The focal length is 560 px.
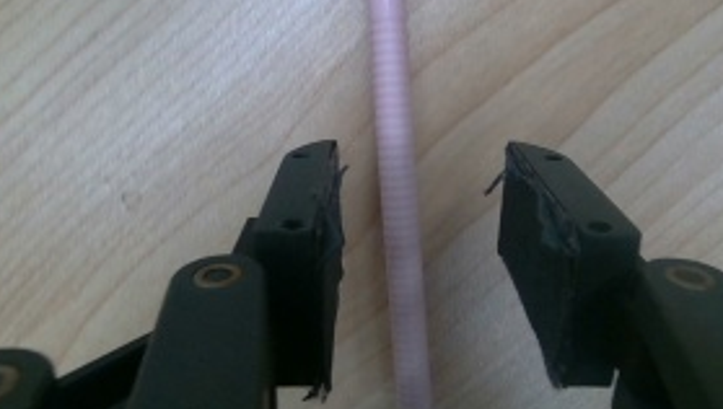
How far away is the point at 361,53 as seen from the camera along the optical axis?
121 millimetres

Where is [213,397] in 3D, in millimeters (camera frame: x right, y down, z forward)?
(-15, 19, 56)

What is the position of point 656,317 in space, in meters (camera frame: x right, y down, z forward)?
(0.036, 0.014, 0.067)

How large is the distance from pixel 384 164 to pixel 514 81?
3.5 cm

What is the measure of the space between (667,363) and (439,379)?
0.078 metres

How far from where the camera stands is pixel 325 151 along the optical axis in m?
0.103

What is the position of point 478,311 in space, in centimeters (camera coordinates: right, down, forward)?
(2.8, 2.5, 13.2)

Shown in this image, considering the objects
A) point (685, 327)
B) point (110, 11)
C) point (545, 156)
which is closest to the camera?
point (685, 327)

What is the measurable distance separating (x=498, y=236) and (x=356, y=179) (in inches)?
1.33

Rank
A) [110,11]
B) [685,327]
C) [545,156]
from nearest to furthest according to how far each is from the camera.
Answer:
[685,327]
[545,156]
[110,11]

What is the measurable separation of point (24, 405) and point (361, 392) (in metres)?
0.090

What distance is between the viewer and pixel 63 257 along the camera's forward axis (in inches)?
5.11

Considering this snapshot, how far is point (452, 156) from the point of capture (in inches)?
4.94

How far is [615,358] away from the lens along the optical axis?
7.8 centimetres

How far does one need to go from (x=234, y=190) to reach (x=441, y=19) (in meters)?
0.059

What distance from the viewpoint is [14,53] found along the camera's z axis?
0.121 meters

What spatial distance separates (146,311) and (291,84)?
0.205 feet

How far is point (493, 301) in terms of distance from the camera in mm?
131

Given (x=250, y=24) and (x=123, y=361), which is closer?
(x=123, y=361)

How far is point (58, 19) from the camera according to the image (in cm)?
11.9

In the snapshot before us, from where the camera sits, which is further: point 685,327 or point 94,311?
point 94,311

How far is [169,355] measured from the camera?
61 mm
